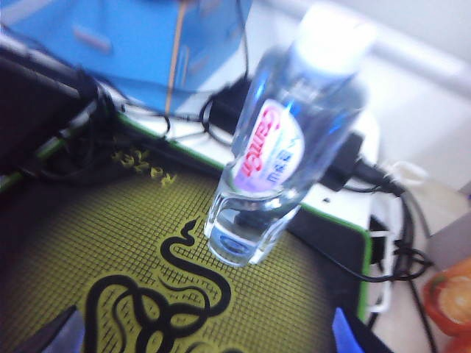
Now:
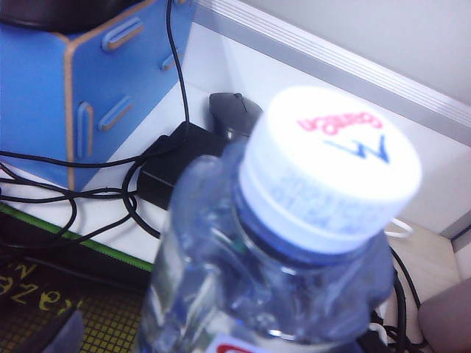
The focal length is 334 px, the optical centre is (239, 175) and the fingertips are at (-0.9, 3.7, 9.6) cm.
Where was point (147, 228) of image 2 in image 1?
[218, 140]
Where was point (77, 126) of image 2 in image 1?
[178, 62]
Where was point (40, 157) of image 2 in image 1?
[150, 82]
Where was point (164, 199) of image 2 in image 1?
[229, 125]
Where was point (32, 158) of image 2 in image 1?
[145, 84]
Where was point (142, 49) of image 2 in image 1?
[219, 17]
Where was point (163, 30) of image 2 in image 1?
[233, 4]
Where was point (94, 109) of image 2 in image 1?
[189, 51]
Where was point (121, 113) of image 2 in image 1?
[201, 62]
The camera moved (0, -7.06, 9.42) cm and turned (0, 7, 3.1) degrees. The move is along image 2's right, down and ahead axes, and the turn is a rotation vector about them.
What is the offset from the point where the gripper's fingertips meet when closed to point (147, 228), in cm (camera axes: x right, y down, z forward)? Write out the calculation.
In image 1: (218, 140)
Lens distortion: small
Without the rotation = (218, 140) rotated by (0, -7, -3.1) degrees = (175, 142)
Disparity in y = 142 − 228 = -86 px
Pixels from centre = 142 − 175 = -33 px
Depth = (focal length × move down − pixels from centre × move ahead) ÷ disparity = (334 × (-7.06) − (-33) × 9.42) ÷ (-86) = (-2358.04 − (-310.86)) ÷ (-86) = -2047.18 ÷ (-86) = 23.8 cm
Right of the camera = (x − centre x) × depth ÷ focal length = (147 − 239) × 23.8 ÷ 334 = -6.6 cm
Down from the camera = (y − centre y) × depth ÷ focal length = (228 − 175) × 23.8 ÷ 334 = 3.8 cm
From the fingertips = (right, down, depth) − fingertips = (-6.6, 3.8, 23.8) − (-0.9, 3.7, 9.6) = (-5.7, 0.1, 14.2) cm
Would closing now pinch that exact spot? no
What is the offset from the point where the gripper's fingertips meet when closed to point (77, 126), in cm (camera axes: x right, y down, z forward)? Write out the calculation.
In image 1: (178, 62)
Lens distortion: small
Without the rotation = (178, 62) rotated by (0, -7, -3.1) degrees = (128, 63)
Disparity in y = 63 − 126 = -63 px
Pixels from centre = 63 − 175 = -112 px
Depth = (focal length × move down − pixels from centre × move ahead) ÷ disparity = (334 × (-7.06) − (-112) × 9.42) ÷ (-63) = (-2358.04 − (-1055.04)) ÷ (-63) = -1303 ÷ (-63) = 20.7 cm
Right of the camera = (x − centre x) × depth ÷ focal length = (77 − 239) × 20.7 ÷ 334 = -10.0 cm
Down from the camera = (y − centre y) × depth ÷ focal length = (126 − 175) × 20.7 ÷ 334 = -3.0 cm
From the fingertips = (right, down, depth) − fingertips = (-10.0, -3.0, 20.7) − (-0.9, 3.7, 9.6) = (-9.1, -6.7, 11.1) cm
Would closing now pinch that exact spot? no
